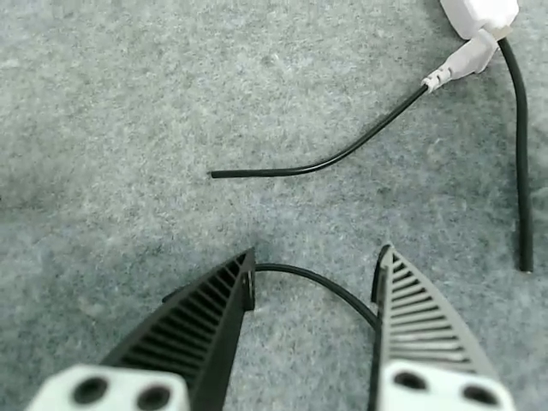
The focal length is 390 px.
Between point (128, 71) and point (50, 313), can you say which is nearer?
point (50, 313)

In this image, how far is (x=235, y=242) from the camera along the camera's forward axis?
18.3 cm

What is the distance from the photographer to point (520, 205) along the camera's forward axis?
181 millimetres

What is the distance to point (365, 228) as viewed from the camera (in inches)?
7.17

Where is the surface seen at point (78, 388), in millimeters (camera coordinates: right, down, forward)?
(-36, 34, 72)

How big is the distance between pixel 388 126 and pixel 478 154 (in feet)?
0.15

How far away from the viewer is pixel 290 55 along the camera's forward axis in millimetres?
225

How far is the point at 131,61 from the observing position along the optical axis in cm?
23.0

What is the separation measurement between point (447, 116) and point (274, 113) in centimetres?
9.1

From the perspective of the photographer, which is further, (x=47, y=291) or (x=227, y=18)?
(x=227, y=18)

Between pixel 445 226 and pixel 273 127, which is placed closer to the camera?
pixel 445 226

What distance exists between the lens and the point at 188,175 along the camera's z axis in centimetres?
19.8

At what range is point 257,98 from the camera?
21.4cm

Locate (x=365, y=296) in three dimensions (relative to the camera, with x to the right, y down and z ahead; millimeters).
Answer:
(40, 40, 170)

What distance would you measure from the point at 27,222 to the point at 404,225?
18.4 centimetres

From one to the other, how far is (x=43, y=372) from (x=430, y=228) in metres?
0.18

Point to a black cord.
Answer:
(319, 279)

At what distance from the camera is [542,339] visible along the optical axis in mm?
160
